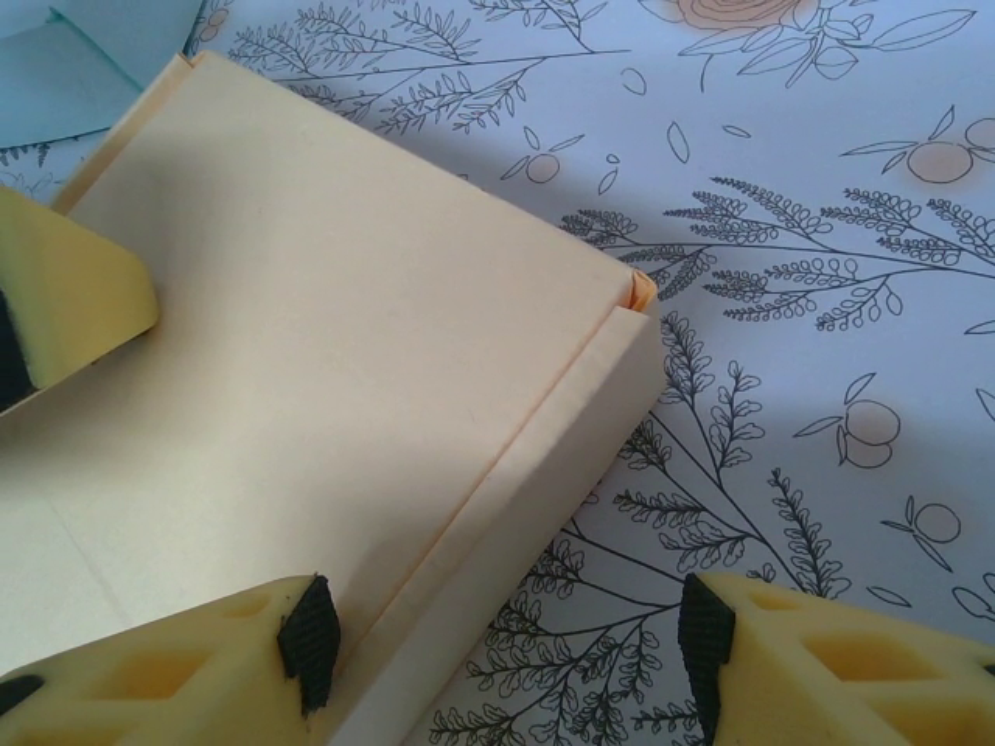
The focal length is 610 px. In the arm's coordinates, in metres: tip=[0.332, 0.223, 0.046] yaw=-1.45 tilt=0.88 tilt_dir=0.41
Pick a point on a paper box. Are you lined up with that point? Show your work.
Paper box: pixel (389, 376)
Going straight down, the gripper lands at: (564, 608)
Offset right in the picture ≈ -0.020 m
Offset up in the picture ≈ 0.038 m
Picture right, in the arm's axes = (cos(yaw), sin(yaw)) = (cos(-1.45), sin(-1.45)) = (0.121, -0.993)
Picture up, in the arm's axes = (-sin(yaw), cos(yaw)) = (0.993, 0.121)
Move = offset right × picture right + offset up × picture up = -0.020 × (0.121, -0.993) + 0.038 × (0.993, 0.121) = (0.035, 0.024) m
New position = tip + move = (0.332, 0.223) + (0.035, 0.024) = (0.367, 0.247) m
Length of the move = √(0.035² + 0.024²) = 0.042 m
Lined up (within 0.02 m)? 0.042 ≥ 0.02, so no
